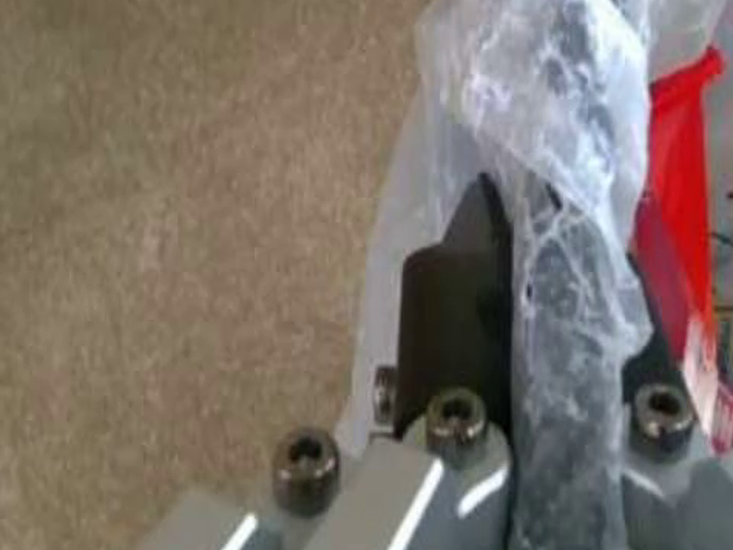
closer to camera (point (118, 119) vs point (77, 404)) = Point (77, 404).
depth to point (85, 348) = 52cm.
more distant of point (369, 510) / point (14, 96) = Point (14, 96).
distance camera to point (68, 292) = 53cm.
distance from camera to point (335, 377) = 52cm.
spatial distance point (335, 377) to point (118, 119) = 23cm.
